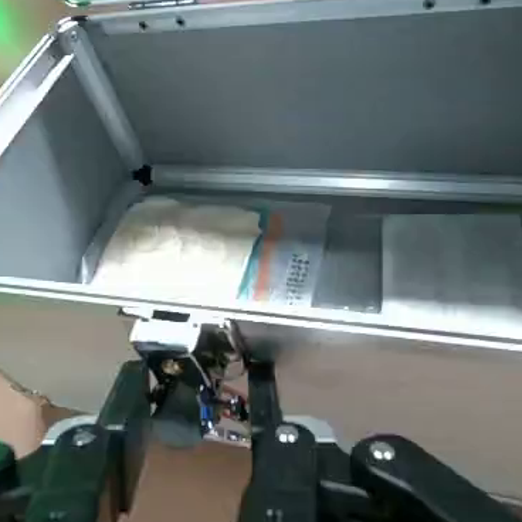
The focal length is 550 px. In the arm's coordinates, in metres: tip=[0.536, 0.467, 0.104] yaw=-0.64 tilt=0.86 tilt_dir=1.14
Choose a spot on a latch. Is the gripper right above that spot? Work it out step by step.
Latch: pixel (186, 339)
Spot straight below the gripper: (201, 386)
Gap right in the image ≈ 0.003 m
Gap up in the image ≈ 0.002 m
Image right, in the arm's axes = (cos(yaw), sin(yaw)) = (cos(-0.64), sin(-0.64)) = (0.802, -0.597)
Image up, in the arm's axes = (-sin(yaw), cos(yaw)) = (0.597, 0.802)
Move = gap right * image right + gap up * image up = 0.003 * (0.802, -0.597) + 0.002 * (0.597, 0.802) = (0.004, 0.000) m
Goal = tip + move = (0.536, 0.467) + (0.004, 0.000) = (0.540, 0.467) m
Length of the move = sqrt(0.004^2 + 0.000^2) = 0.004 m
Lined up (within 0.02 m)? 0.004 < 0.02, so yes
